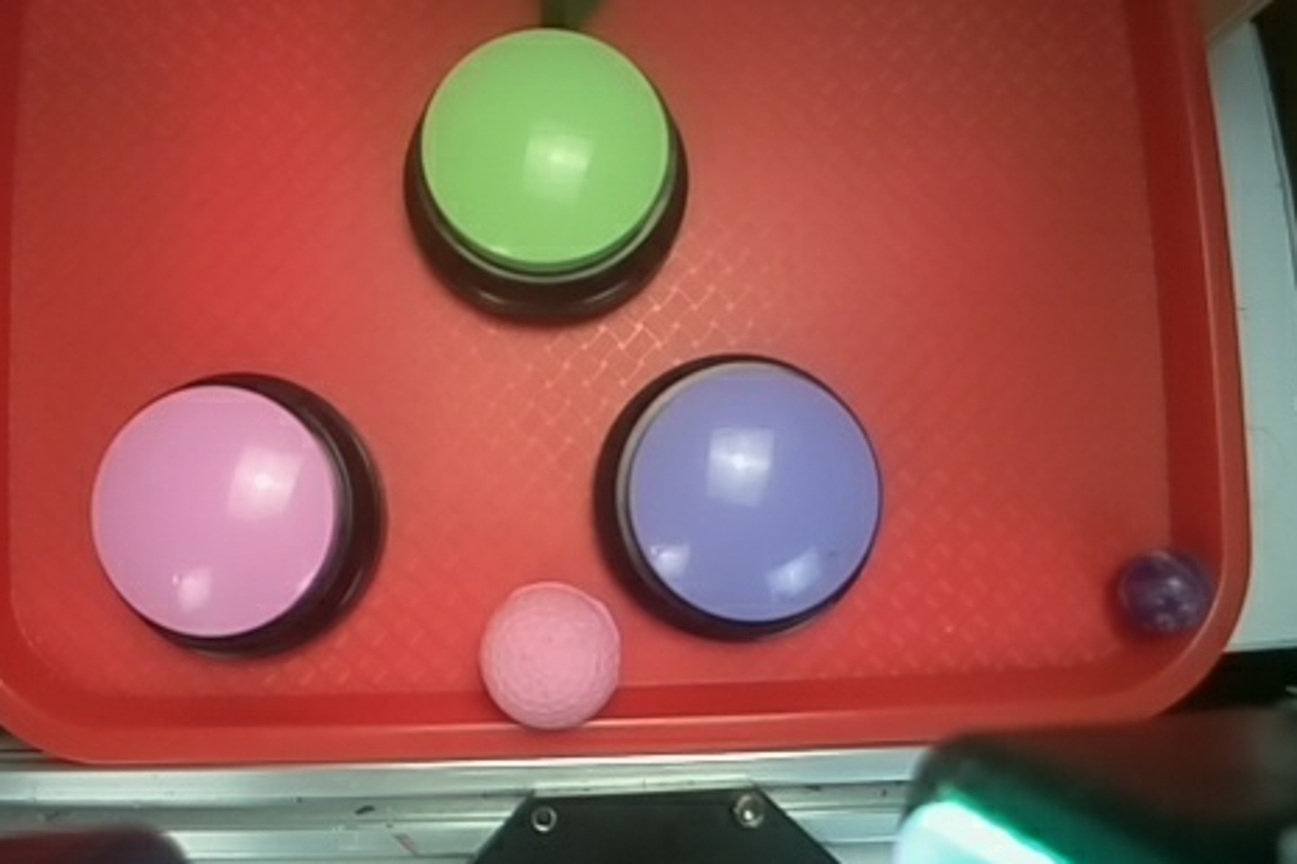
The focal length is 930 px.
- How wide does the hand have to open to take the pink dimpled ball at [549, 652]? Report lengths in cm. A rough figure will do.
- 4 cm
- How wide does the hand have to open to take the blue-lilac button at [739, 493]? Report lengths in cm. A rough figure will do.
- 8 cm
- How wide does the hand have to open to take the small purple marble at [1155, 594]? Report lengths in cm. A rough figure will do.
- 3 cm
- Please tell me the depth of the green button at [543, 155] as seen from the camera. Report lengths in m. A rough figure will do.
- That's 0.26 m.
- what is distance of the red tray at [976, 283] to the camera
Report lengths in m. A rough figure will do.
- 0.29 m or so.
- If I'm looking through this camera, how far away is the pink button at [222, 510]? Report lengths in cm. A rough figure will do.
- Looks like 25 cm.
